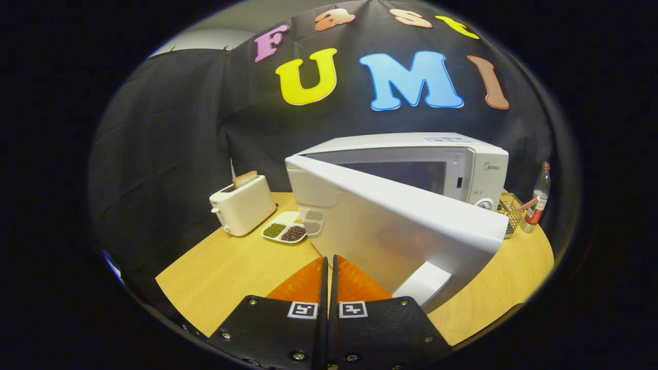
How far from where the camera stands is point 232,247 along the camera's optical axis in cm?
42.4

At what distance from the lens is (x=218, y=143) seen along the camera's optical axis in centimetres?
78.3

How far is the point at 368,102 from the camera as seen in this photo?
0.543 metres

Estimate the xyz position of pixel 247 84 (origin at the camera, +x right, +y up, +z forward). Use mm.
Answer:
(-472, 677, 644)

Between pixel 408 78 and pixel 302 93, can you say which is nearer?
pixel 408 78

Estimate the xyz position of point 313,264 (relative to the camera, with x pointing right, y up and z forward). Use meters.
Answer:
(-0.017, -0.069, 0.127)

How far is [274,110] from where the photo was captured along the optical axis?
675 millimetres

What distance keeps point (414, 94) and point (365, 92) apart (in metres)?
0.185

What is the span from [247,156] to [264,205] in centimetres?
44.6

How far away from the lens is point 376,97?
0.523 m

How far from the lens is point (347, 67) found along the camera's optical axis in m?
0.490

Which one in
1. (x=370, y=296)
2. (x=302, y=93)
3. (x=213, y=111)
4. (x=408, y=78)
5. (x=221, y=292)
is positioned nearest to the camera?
(x=370, y=296)

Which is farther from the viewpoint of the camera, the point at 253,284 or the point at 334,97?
the point at 334,97

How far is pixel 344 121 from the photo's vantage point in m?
0.612

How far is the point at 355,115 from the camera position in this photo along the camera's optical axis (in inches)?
23.10

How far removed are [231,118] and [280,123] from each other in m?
0.374

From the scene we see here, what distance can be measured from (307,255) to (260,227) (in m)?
0.239

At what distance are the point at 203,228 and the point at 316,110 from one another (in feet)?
2.990

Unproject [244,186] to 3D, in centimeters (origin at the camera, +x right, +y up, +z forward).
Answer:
(-28.5, 2.0, 48.9)

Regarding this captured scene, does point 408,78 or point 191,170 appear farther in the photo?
point 191,170

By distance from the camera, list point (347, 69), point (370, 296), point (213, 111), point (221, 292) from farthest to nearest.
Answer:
point (213, 111) > point (347, 69) > point (221, 292) > point (370, 296)

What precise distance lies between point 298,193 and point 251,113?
722mm

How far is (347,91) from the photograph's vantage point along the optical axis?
0.546 m
